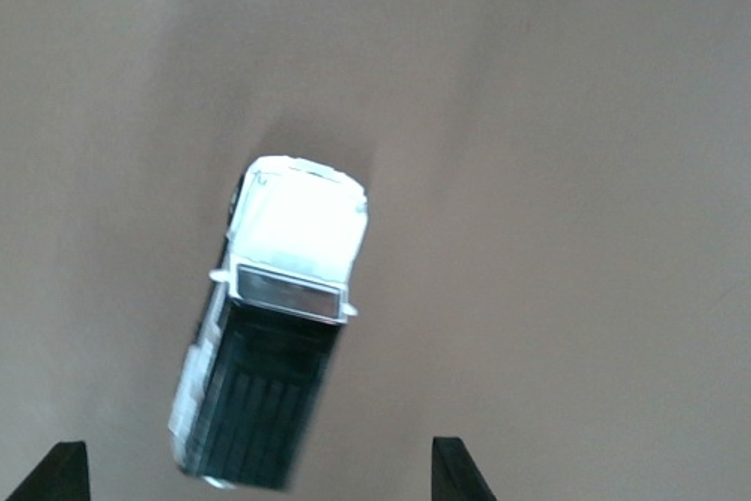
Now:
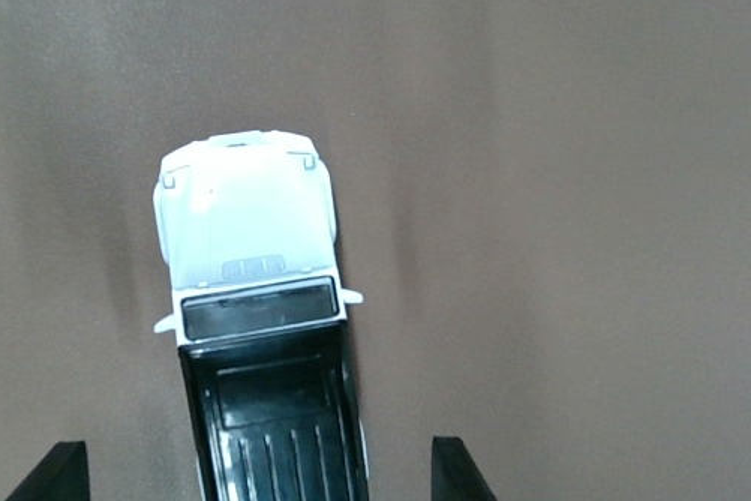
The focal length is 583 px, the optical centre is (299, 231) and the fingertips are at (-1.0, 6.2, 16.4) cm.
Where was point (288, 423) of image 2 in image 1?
[276, 375]
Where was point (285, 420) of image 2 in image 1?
[276, 373]
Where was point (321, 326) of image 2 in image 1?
[324, 321]
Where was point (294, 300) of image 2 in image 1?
[311, 296]
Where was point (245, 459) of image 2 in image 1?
[235, 386]
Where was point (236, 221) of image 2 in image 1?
[295, 226]
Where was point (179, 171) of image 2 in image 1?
[272, 176]
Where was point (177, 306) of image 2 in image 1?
[233, 267]
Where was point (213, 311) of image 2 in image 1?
[256, 280]
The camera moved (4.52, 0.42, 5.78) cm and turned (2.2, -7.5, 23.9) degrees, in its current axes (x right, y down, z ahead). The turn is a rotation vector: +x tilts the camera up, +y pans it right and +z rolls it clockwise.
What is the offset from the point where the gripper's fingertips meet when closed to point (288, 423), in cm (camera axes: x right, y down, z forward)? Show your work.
In image 1: (276, 375)
Lens distortion: small
Without the rotation = (276, 375) rotated by (-2.2, 7.5, -23.9) degrees = (417, 381)
Shift in x = 417 - 288 = 129 px
Pixels from centre = 417 - 299 = 118 px
Depth = (focal length * move right - pixels from centre * move ahead) / shift = (583 * 4.52 - 118 * 5.78) / 129 = (2635.16 - 682.04) / 129 = 1953.12 / 129 = 15.1 cm
Right of the camera = (x - centre x) * depth / focal length = (288 - 299) * 15.1 / 583 = -0.3 cm
Down from the camera = (y - centre y) * depth / focal length = (423 - 231) * 15.1 / 583 = 5.0 cm
From the fingertips = (right, down, depth) - fingertips = (-0.3, 5.0, 15.1) - (-1.0, 6.2, 16.4) = (0.7, -1.2, -1.3) cm
Would closing now pinch that exact spot? maybe
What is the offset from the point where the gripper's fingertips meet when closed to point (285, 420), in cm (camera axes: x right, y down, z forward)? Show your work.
In image 1: (276, 373)
Lens distortion: small
Without the rotation = (276, 373) rotated by (-2.2, 7.5, -23.9) degrees = (416, 379)
Shift in x = 416 - 285 = 131 px
Pixels from centre = 416 - 299 = 117 px
Depth = (focal length * move right - pixels from centre * move ahead) / shift = (583 * 4.52 - 117 * 5.78) / 131 = (2635.16 - 676.26) / 131 = 1958.9 / 131 = 15.0 cm
Right of the camera = (x - centre x) * depth / focal length = (285 - 299) * 15.0 / 583 = -0.4 cm
Down from the camera = (y - centre y) * depth / focal length = (420 - 231) * 15.0 / 583 = 4.9 cm
From the fingertips = (right, down, depth) - fingertips = (-0.4, 4.9, 15.0) - (-1.0, 6.2, 16.4) = (0.6, -1.3, -1.4) cm
Would closing now pinch that exact spot? maybe
